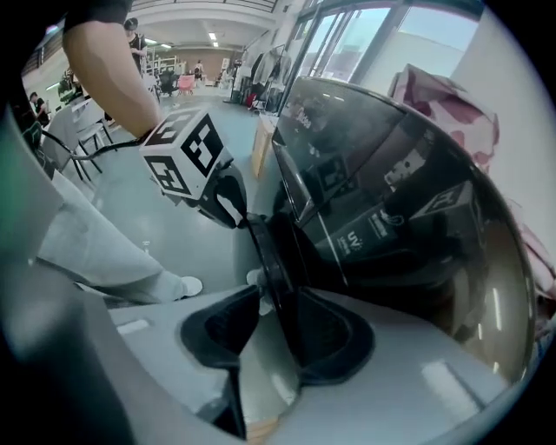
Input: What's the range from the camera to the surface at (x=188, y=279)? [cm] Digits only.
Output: 61.3
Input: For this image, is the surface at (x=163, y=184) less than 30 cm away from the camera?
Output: Yep.
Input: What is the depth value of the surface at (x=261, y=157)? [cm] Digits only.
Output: 101.3
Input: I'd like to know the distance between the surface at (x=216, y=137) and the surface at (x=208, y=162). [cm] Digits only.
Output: 3.4
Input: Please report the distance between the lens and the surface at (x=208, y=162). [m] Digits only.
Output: 0.141
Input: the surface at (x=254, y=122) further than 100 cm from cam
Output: Yep.
